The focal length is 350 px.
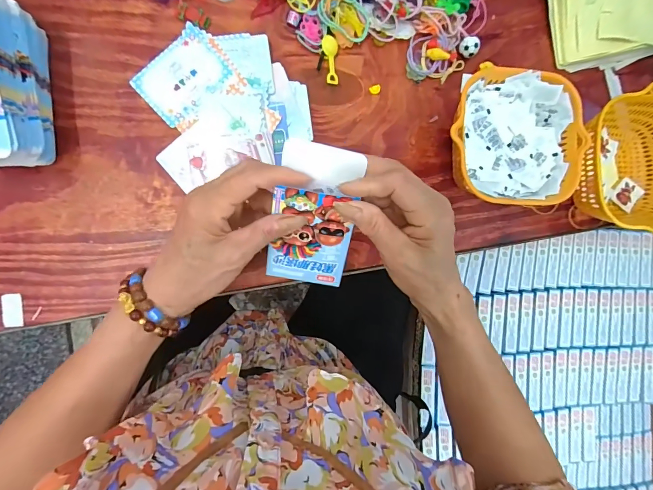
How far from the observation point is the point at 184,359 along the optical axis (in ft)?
1.332

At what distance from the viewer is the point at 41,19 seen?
1.118 ft

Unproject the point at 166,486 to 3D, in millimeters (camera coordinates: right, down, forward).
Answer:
(-83, 125, 180)

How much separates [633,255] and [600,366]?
184mm

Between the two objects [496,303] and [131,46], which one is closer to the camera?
[131,46]

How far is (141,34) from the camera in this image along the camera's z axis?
1.172ft

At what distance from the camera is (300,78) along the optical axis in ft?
1.239

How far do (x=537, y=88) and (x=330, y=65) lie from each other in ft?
0.721

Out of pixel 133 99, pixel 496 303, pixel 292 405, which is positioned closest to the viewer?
pixel 292 405

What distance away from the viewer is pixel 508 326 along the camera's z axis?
0.525 m

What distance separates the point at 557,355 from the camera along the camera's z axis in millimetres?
542

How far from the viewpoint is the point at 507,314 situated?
1.725ft

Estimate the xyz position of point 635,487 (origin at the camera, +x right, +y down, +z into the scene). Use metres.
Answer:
(0.562, 0.442, 0.631)

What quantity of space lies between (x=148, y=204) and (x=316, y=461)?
0.951ft

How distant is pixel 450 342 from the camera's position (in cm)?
28.5

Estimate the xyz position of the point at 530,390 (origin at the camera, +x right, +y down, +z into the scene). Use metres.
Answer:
(0.314, 0.223, 0.534)

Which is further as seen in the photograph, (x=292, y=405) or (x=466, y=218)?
(x=466, y=218)

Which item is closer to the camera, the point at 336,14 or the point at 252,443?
the point at 252,443

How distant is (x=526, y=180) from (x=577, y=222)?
119 millimetres

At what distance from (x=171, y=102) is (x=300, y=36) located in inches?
5.98

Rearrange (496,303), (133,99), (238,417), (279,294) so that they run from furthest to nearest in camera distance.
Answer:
(279,294)
(496,303)
(133,99)
(238,417)

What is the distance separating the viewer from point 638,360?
1.827 feet

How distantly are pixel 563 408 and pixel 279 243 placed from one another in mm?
552
